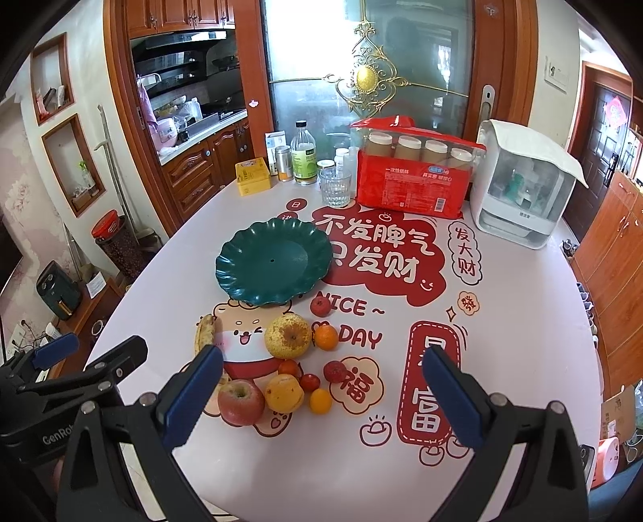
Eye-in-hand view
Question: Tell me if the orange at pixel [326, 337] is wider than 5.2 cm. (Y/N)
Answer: N

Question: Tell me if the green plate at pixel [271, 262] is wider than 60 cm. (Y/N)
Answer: N

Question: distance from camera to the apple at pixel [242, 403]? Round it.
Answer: It's about 27 cm away.

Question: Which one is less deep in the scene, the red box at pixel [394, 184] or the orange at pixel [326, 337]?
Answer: The orange, by the look of it.

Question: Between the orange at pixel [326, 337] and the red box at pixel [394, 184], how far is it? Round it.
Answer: ~40 cm

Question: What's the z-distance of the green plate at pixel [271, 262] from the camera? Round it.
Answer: The green plate at pixel [271, 262] sits about 50 cm away.

